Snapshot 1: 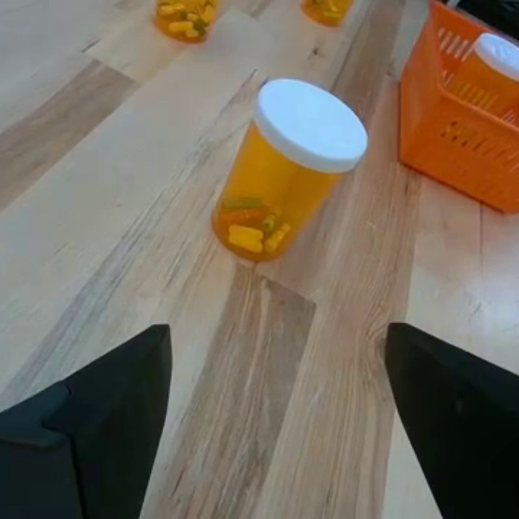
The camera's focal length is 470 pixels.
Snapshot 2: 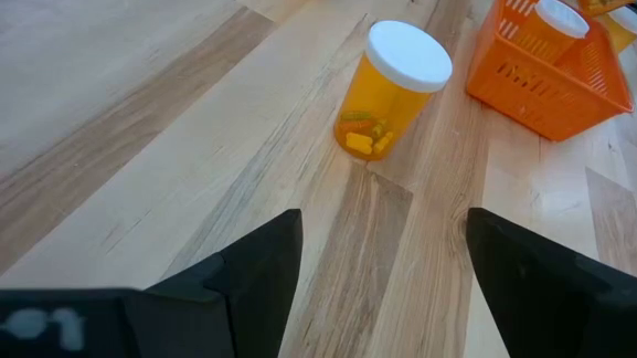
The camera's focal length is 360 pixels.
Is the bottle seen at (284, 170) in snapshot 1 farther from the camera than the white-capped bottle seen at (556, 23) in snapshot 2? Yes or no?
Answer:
No
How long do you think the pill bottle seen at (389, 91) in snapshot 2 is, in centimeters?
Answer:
7.7
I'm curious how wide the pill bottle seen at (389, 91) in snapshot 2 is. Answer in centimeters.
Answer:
3.9
